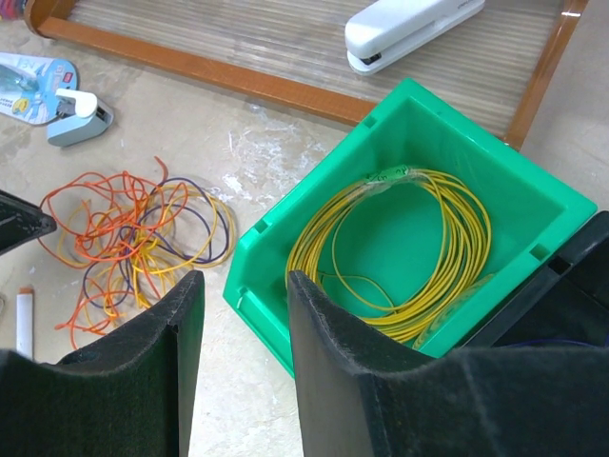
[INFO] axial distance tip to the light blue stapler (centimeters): 24.9
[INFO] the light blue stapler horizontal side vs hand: left
